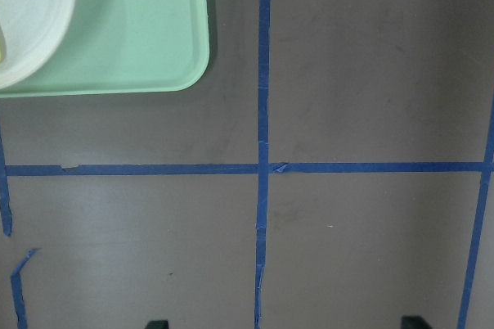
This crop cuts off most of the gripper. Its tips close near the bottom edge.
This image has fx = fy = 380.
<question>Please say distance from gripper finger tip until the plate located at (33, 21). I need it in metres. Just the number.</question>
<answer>0.324</answer>
